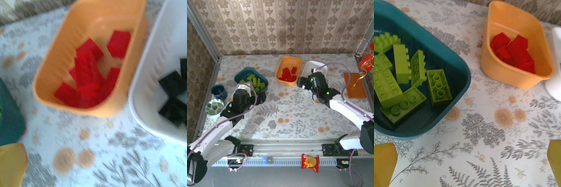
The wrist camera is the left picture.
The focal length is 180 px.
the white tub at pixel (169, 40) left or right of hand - right
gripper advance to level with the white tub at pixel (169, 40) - 24.5 centimetres
